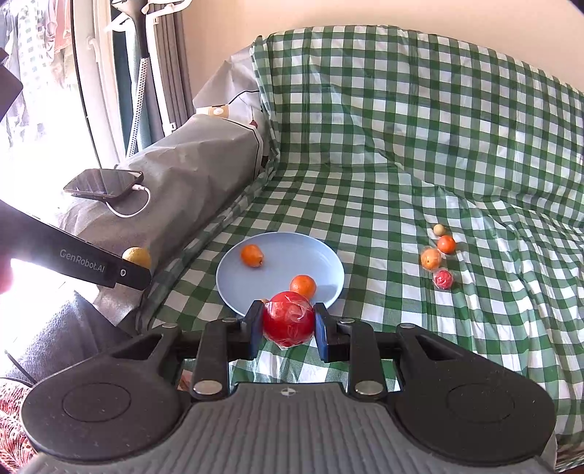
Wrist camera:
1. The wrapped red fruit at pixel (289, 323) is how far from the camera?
About 120 mm.
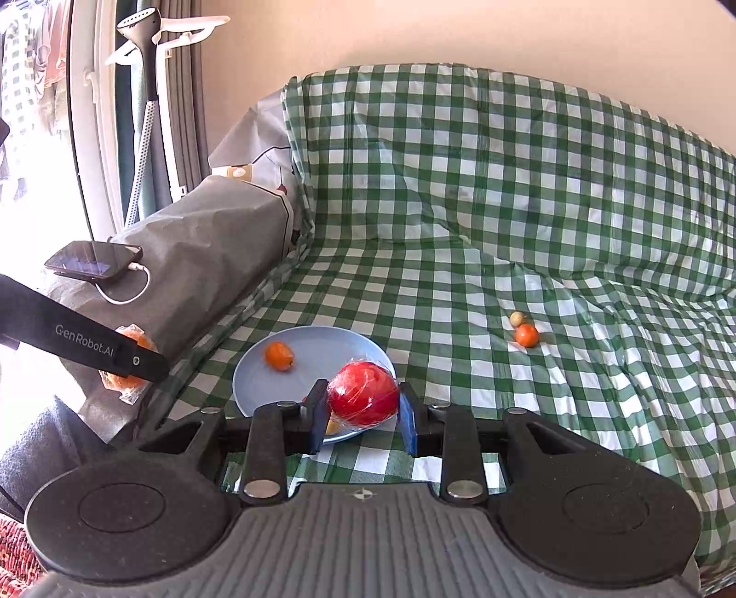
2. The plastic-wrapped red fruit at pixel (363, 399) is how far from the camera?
About 119 mm.
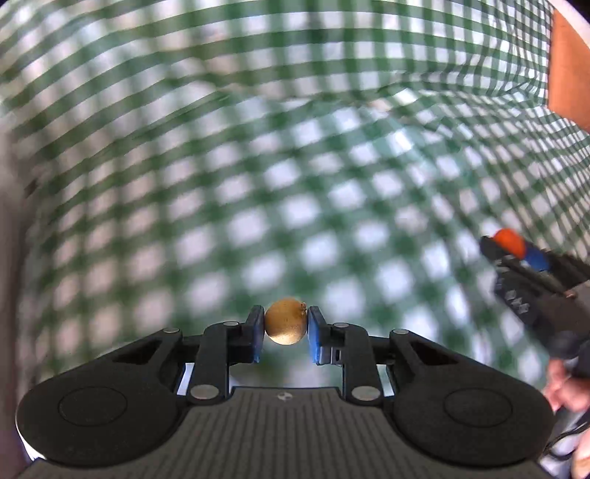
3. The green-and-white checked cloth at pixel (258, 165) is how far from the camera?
About 332 mm.
